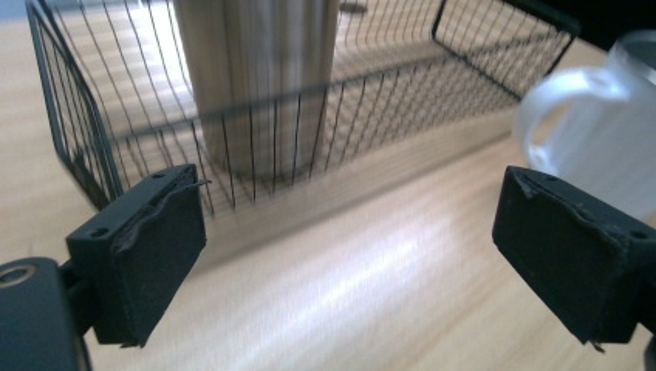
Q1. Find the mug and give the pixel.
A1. <599, 132>

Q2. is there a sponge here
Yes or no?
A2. No

